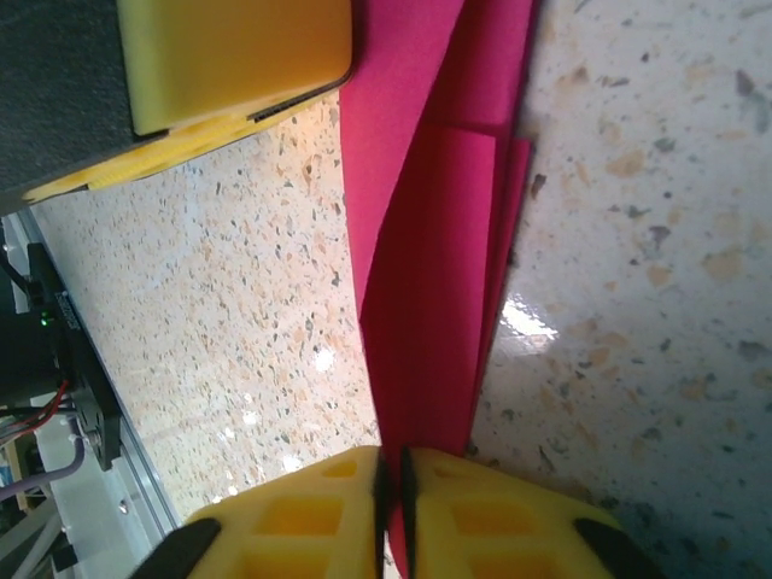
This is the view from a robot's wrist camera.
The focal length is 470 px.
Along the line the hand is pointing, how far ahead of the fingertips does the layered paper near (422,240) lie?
0.008 metres.
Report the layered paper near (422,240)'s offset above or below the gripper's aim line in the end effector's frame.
0.045 metres up.
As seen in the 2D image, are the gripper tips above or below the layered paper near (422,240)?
Below.
